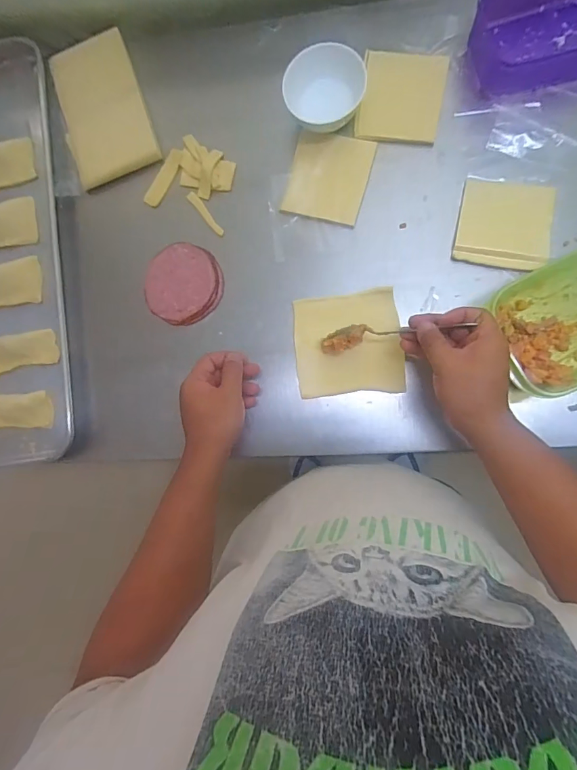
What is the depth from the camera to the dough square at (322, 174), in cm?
52.3
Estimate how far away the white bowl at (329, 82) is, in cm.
50.7
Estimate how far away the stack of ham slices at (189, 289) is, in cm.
53.8
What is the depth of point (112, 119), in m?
0.558
